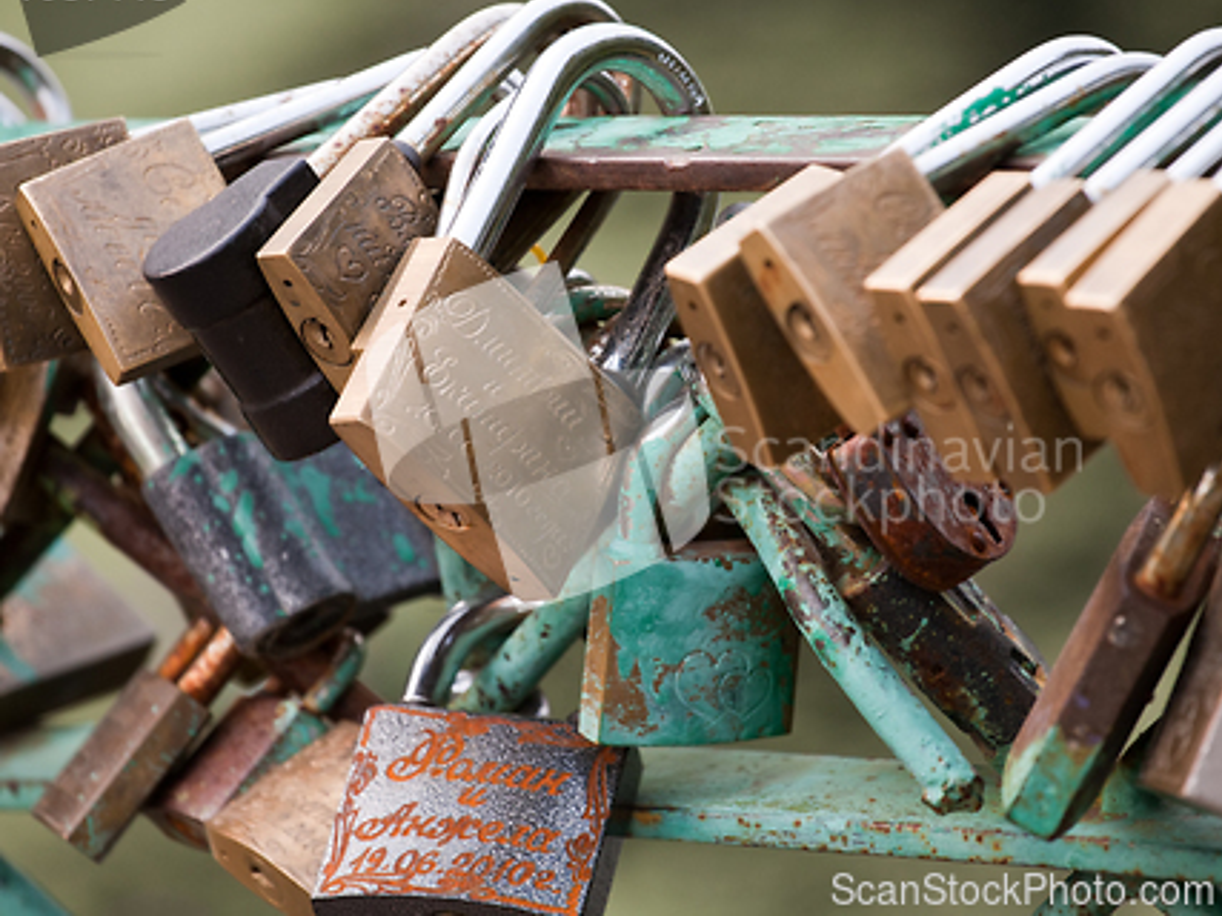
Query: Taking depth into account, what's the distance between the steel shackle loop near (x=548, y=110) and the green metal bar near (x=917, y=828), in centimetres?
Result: 14.4 centimetres.
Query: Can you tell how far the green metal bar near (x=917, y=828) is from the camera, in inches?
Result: 16.4 inches.
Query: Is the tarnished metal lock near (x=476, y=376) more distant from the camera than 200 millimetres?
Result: Yes.
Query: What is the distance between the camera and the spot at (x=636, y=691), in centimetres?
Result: 41.1 centimetres.
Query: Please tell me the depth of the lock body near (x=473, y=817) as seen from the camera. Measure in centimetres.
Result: 43.1 centimetres.
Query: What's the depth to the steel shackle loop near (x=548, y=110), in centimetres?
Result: 39.7 centimetres.
